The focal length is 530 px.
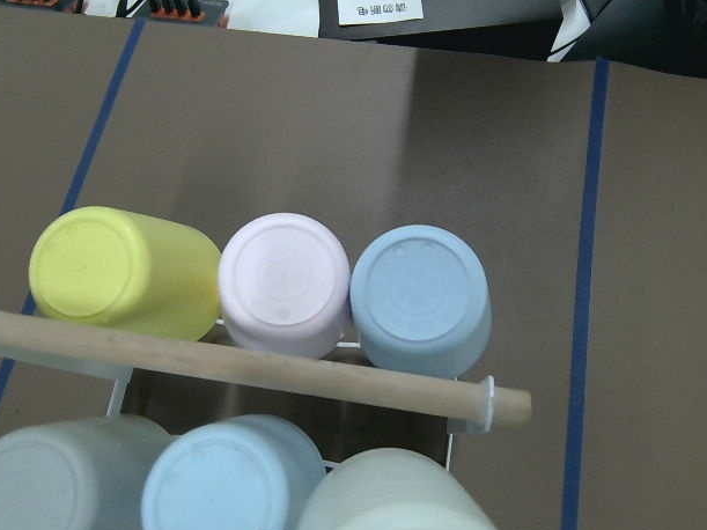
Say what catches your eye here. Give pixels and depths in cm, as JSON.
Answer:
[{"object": "blue cup", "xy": [420, 296], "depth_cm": 22.3}, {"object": "grey cup", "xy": [54, 475], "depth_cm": 21.2}, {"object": "IKEA cup", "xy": [389, 499], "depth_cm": 14.7}, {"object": "pink cup", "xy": [285, 280], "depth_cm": 23.1}, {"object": "yellow cup", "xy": [118, 273], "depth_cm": 23.7}, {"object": "pale wooden rod", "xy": [275, 377], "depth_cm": 20.2}]

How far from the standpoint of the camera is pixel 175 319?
26.9 centimetres

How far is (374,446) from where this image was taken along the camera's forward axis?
1.173ft

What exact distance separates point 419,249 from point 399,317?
0.03m

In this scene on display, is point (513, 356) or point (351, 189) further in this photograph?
point (351, 189)

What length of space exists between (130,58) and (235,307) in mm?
348

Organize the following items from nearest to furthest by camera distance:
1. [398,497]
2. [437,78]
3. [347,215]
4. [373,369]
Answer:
[398,497]
[373,369]
[347,215]
[437,78]

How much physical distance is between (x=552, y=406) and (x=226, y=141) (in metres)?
0.32

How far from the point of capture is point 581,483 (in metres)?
0.34

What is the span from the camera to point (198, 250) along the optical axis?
0.953 ft

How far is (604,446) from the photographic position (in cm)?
34.7

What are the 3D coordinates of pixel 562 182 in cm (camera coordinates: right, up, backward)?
(15.9, 6.3, -40.6)

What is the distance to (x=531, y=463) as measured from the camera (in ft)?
1.14

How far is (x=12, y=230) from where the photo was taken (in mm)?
427

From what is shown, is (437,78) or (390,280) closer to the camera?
(390,280)

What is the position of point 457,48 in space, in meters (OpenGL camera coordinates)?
(0.101, 0.211, -0.519)

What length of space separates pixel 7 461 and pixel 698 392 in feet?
1.29

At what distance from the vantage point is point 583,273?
38.3 centimetres
